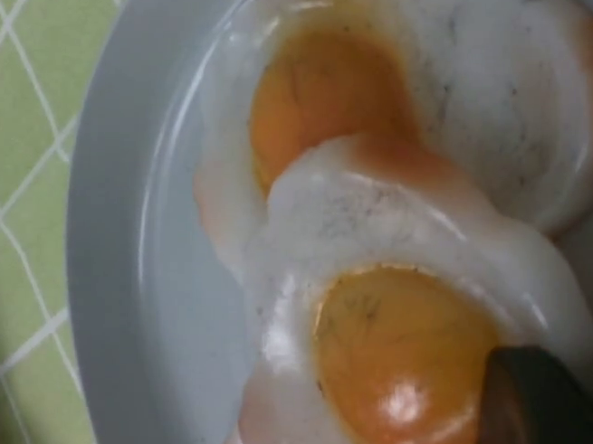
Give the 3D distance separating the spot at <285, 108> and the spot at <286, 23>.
About 0.6 inches
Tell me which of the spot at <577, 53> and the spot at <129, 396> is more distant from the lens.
The spot at <129, 396>
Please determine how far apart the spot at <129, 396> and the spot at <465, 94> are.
About 4.9 inches
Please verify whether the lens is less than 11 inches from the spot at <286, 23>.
Yes
